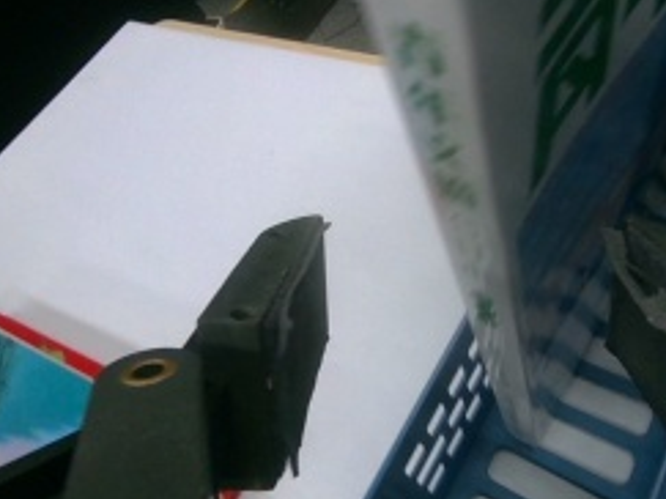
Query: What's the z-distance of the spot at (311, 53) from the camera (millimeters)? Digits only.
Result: 502
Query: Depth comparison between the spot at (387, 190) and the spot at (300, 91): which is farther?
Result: spot at (300, 91)
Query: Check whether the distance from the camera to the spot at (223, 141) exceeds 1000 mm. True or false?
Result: false
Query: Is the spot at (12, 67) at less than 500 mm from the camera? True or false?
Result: false
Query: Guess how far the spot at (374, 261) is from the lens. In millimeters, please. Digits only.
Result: 368
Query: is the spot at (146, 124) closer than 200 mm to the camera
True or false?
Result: false
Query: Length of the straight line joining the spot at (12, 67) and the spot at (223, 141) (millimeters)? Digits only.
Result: 1041
